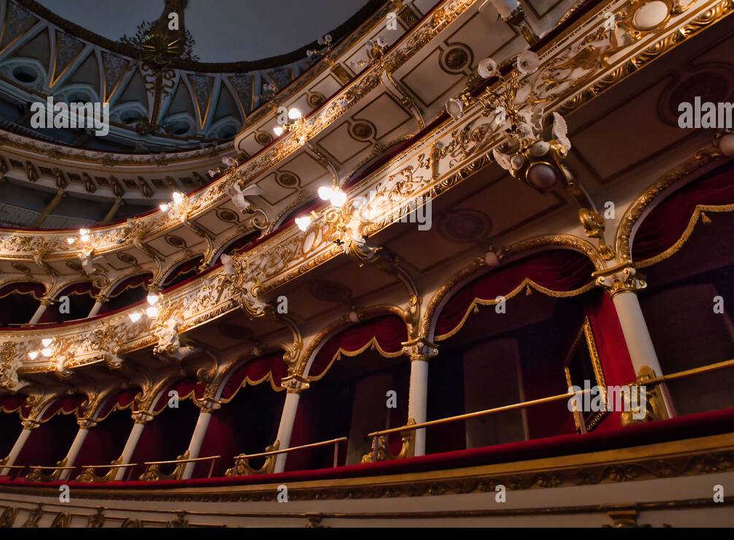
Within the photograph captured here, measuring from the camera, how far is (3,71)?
724 inches

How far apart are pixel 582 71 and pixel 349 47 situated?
26.4 feet

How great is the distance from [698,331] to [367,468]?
3.85 m

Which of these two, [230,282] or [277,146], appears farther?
[277,146]

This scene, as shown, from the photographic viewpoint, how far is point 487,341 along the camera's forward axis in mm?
6244

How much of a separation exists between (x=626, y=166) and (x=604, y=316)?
1.52 metres

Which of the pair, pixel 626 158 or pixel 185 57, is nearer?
pixel 626 158

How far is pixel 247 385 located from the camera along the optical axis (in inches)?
309

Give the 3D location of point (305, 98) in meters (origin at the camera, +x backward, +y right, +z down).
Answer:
(-10.97, -1.59, -4.54)

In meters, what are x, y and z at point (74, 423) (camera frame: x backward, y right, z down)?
(-11.03, -7.11, 3.71)

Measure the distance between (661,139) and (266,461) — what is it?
5.95 metres

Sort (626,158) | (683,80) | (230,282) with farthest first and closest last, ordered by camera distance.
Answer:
(230,282), (626,158), (683,80)

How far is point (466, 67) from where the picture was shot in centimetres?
737

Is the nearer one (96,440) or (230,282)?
(230,282)

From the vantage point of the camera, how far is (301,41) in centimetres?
1812

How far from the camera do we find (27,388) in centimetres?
1128

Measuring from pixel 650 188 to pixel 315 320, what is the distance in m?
4.92

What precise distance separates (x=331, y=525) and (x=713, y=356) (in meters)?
4.21

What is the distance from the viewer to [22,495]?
7883 millimetres

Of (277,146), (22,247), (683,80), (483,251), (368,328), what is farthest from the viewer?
(22,247)

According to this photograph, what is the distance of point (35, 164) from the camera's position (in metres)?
16.5

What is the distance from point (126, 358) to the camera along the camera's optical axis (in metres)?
9.27

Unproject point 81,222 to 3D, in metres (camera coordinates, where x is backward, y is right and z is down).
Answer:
(-17.56, -11.40, -1.95)
